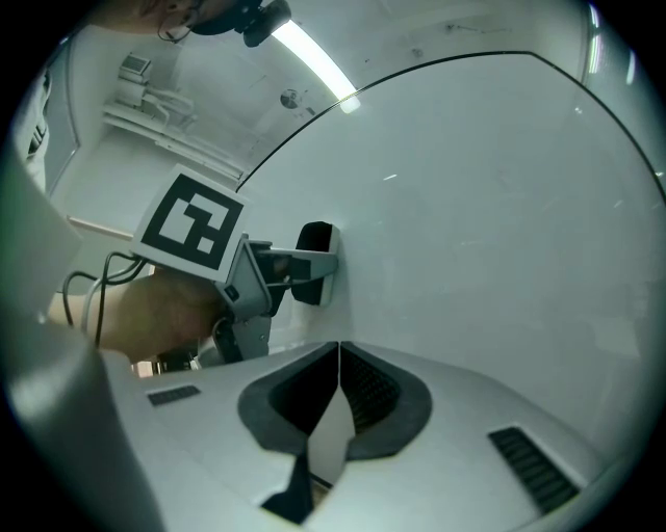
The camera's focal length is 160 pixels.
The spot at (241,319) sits 10.0 centimetres from the camera.
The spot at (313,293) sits 19.7 centimetres from the camera.
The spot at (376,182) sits 20.4 centimetres from the camera.
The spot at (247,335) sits 11.6 centimetres from the camera.
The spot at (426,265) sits 14.9 centimetres from the camera.
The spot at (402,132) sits 19.3 centimetres from the camera.
